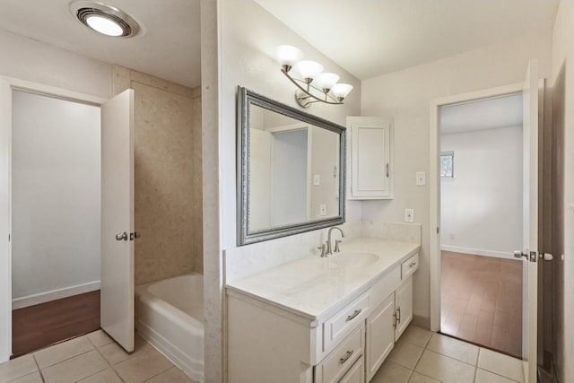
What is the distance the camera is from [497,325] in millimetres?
2473

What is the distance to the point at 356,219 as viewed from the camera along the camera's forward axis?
2.67m

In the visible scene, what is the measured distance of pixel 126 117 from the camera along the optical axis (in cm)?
204

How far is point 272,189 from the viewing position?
1.78m

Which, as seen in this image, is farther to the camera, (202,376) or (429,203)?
(429,203)

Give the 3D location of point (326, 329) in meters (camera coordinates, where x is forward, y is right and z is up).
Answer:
(1.20, 0.17, -0.60)

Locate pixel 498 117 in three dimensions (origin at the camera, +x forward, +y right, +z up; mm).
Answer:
(4117, 3131, 1090)

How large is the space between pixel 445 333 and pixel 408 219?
0.98 metres

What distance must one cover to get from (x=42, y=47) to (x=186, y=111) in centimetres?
120

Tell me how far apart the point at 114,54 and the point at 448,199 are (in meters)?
5.54

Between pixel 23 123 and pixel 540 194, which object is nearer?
pixel 540 194

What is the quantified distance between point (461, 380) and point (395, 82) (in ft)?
7.73

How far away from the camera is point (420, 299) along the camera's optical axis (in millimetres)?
2441

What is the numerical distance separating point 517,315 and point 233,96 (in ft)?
10.7

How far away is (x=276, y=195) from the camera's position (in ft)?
5.95

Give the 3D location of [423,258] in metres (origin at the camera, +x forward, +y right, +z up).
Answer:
(2.42, 1.19, -0.59)

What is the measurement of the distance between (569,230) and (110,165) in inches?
117

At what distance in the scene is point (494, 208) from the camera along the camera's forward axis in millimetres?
4812

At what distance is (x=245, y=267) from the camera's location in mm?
1555

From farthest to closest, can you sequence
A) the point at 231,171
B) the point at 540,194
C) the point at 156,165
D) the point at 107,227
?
the point at 156,165
the point at 107,227
the point at 540,194
the point at 231,171

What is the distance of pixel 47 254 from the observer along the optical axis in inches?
119

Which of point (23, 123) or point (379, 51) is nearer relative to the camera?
point (379, 51)

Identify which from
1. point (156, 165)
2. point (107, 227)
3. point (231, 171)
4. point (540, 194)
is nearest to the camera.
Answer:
point (231, 171)
